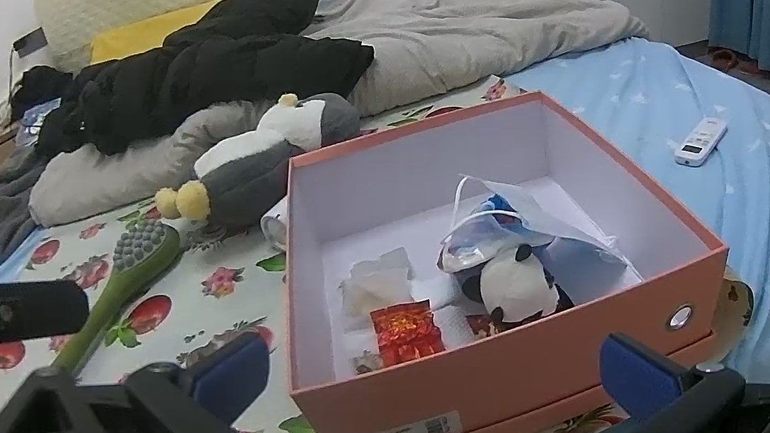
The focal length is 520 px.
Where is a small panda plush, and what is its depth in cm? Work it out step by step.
Location: (514, 287)
Opposite edges: (489, 314), (546, 271)
Span in the image = sqrt((546 - 489)**2 + (314 - 271)**2) = 71 px
Real span ~ 5.5 cm
Distance = focal length * real span / span in the image = 520 * 5.5 / 71 = 40.3 cm
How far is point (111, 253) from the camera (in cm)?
68.9
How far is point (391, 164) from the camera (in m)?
0.596
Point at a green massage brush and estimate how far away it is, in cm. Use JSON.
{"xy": [146, 252], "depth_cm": 61.2}
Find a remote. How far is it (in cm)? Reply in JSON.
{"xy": [707, 133], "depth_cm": 64.9}
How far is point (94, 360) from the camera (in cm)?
51.0
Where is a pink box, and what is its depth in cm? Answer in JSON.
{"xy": [370, 196], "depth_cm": 60.8}
